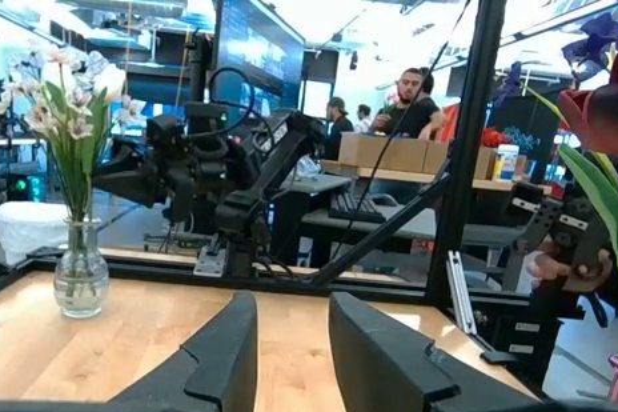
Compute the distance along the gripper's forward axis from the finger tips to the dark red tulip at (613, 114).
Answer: It's 12.7 centimeters.
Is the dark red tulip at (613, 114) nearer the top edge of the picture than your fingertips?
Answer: Yes.
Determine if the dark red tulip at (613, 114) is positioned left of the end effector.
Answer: no
